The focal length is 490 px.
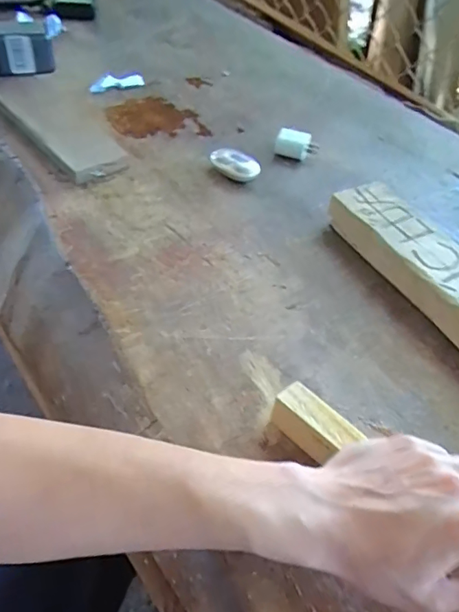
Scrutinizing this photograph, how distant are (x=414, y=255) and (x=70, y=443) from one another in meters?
0.361

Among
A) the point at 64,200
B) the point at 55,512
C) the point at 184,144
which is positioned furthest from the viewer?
the point at 184,144

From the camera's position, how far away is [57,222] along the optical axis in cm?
52.4

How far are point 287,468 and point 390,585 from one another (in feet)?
0.277

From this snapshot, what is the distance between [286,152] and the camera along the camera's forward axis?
63.4 cm

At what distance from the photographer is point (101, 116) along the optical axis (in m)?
0.668

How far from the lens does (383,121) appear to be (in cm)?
74.1

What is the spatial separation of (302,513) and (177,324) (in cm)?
21.1

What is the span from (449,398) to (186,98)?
57.0 cm

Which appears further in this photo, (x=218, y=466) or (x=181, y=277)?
(x=181, y=277)

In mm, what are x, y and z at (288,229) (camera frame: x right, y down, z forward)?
(66, -86, 544)

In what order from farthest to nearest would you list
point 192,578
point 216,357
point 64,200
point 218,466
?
point 64,200 → point 216,357 → point 192,578 → point 218,466

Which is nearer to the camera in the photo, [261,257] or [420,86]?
[261,257]

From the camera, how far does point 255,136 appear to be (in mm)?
684

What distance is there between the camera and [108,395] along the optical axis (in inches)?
16.24

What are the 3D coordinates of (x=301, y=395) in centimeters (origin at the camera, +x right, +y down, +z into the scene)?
(5.4, 6.7, 36.4)

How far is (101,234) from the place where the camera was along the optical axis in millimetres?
512

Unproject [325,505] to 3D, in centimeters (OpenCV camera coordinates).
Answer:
(5.7, 11.8, 28.6)

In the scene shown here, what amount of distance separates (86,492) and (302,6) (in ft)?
3.982

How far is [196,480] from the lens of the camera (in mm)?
280

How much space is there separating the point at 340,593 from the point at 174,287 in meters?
0.291

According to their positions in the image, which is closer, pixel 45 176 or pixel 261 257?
pixel 261 257

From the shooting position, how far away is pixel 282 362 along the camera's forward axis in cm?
42.7
